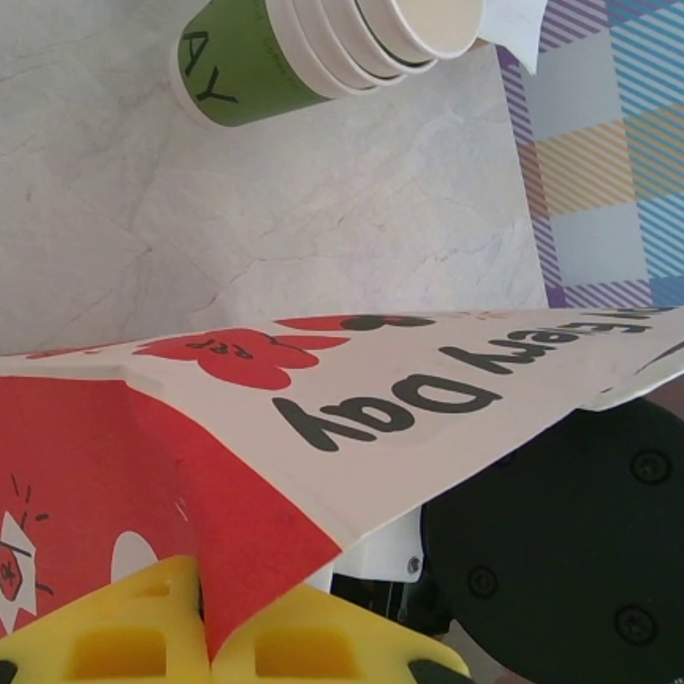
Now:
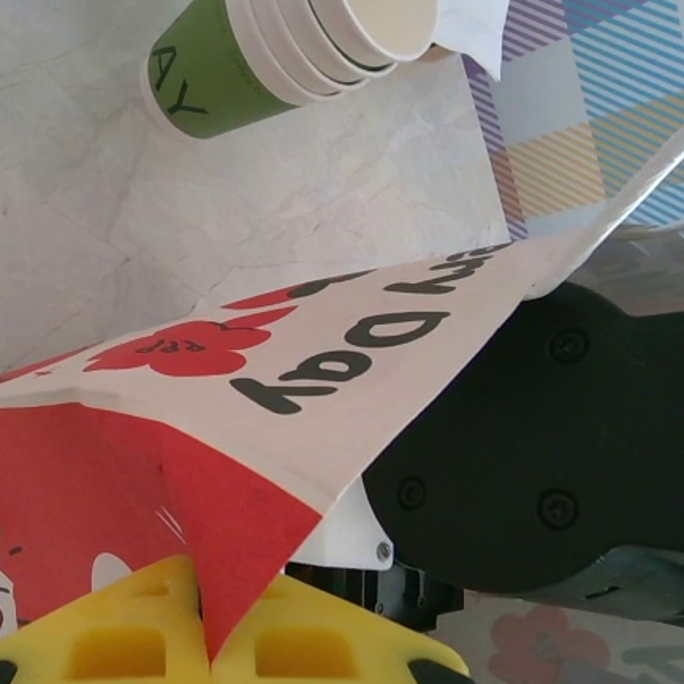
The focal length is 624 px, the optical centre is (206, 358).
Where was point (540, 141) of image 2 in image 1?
[571, 137]
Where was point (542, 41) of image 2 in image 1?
[580, 33]
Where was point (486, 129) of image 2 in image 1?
[516, 122]
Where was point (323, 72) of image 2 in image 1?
[361, 65]
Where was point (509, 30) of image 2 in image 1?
[547, 21]
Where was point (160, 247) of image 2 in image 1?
[183, 237]
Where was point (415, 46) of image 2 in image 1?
[459, 43]
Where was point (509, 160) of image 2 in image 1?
[536, 155]
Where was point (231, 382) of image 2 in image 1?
moved
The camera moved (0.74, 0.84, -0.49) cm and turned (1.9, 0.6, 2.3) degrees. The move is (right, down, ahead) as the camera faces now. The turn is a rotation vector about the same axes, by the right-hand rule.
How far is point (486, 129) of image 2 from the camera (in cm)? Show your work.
In image 1: (516, 122)
Lens distortion: small
Corrected for the turn = (516, 122) rotated by (-1.9, -0.6, -2.3) degrees = (495, 135)
Parallax in x = 495 - 486 = 9 px, too small to triangulate
Estimated depth: about 72.1 cm
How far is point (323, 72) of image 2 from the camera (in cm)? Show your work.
In image 1: (361, 65)
Lens distortion: small
Corrected for the turn = (361, 65) rotated by (-1.9, -0.6, -2.3) degrees = (341, 85)
Parallax in x = 341 - 323 = 18 px
Pixels from centre = 341 - 206 = 135 px
Depth = (focal length * move right - pixels from centre * move ahead) / parallax = (624 * 0.74 - 135 * (-0.49)) / 18 = (461.76 - (-66.15)) / 18 = 527.91 / 18 = 29.3 cm
